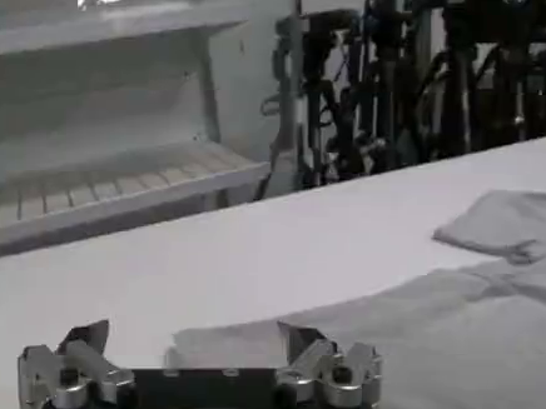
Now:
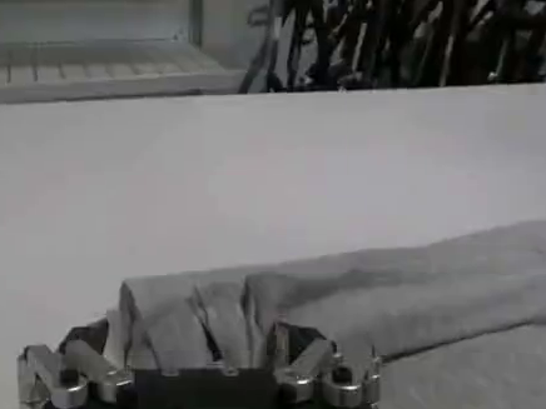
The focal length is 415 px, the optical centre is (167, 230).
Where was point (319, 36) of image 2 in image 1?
[336, 117]
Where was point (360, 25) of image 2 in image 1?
[372, 99]
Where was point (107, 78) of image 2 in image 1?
[139, 191]
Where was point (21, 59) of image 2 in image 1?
[54, 185]
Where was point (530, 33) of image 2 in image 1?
[542, 74]
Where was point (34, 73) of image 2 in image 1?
[68, 197]
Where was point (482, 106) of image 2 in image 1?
out of view
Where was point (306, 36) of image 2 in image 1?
[323, 119]
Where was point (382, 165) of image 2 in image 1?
[477, 258]
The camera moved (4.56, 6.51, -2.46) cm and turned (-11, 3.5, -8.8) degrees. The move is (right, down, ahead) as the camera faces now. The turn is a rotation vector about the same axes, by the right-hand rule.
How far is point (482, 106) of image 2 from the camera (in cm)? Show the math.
Same point in image 1: out of view, so can't triangulate
Estimated depth ≈ 64.4 cm
